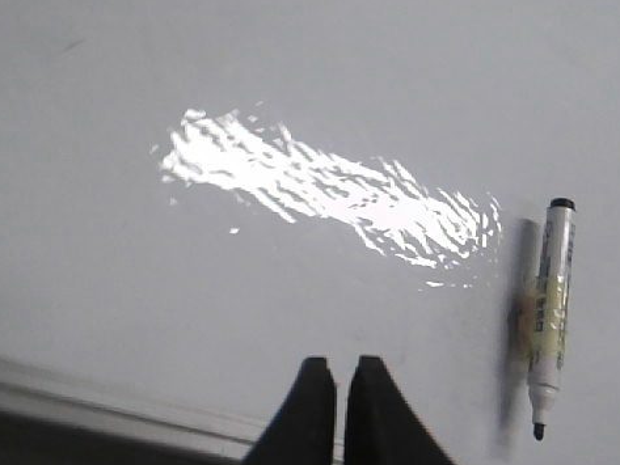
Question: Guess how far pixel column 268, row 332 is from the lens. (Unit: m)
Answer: ~0.296 m

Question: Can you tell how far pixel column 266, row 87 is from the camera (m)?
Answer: ~0.325 m

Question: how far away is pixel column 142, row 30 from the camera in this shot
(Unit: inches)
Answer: ~12.1 in

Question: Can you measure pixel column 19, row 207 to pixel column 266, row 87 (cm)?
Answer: ~12.7 cm

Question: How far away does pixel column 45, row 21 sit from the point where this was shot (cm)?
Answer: ~29.1 cm

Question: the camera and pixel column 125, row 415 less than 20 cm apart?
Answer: no

